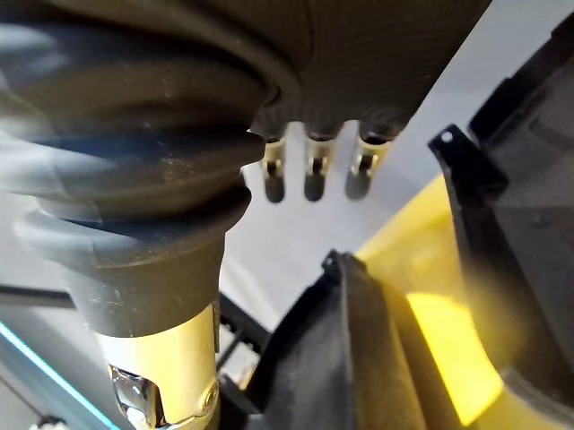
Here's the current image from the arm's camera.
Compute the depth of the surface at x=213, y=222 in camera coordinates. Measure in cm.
6.4
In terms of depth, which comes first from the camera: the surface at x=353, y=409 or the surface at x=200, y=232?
surface at x=200, y=232
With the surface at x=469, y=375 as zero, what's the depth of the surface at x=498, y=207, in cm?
2.2
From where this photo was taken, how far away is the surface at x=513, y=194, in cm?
12.5
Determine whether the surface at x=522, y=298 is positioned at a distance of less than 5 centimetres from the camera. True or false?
False.
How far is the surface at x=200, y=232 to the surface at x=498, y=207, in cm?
13.2
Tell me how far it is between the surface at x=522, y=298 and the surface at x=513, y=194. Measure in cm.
6.0
